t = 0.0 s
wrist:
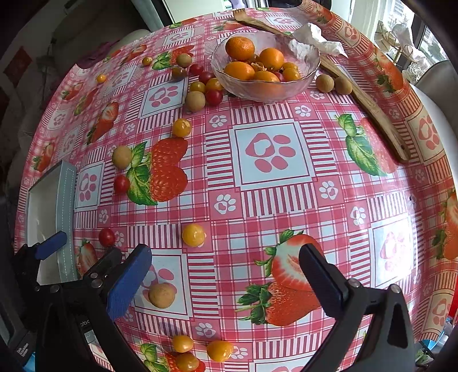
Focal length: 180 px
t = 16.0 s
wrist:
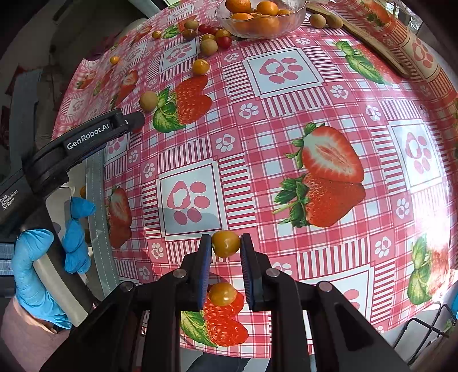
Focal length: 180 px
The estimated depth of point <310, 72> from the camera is 13.6 centimetres.
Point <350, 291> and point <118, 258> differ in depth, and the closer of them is point <350, 291>.
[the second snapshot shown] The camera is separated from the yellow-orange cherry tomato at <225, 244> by 11.5 centimetres.
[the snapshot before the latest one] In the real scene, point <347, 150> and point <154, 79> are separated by 30.4 centimetres, point to point.
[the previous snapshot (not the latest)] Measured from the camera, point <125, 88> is 24.9 centimetres away.
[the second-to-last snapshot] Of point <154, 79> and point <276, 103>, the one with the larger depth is point <154, 79>.
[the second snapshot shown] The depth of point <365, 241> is 10.8 centimetres.
